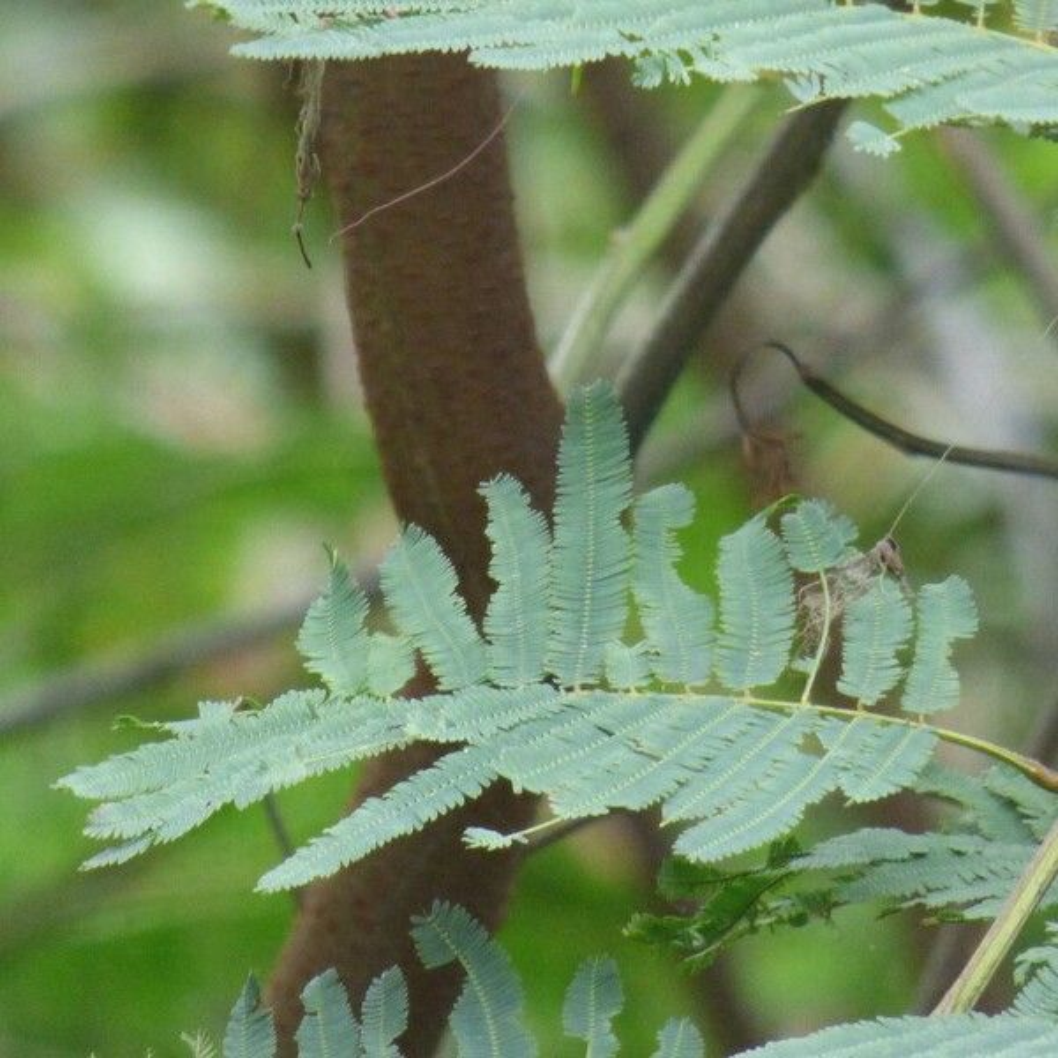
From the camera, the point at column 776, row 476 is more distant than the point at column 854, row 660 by 0.15 meters.
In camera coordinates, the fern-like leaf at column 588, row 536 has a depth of 0.54 meters.
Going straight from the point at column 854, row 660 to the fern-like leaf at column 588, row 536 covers 0.05 meters.
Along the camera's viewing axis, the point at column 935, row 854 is 0.55 meters out.
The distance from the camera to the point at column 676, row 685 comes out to 0.54 meters.
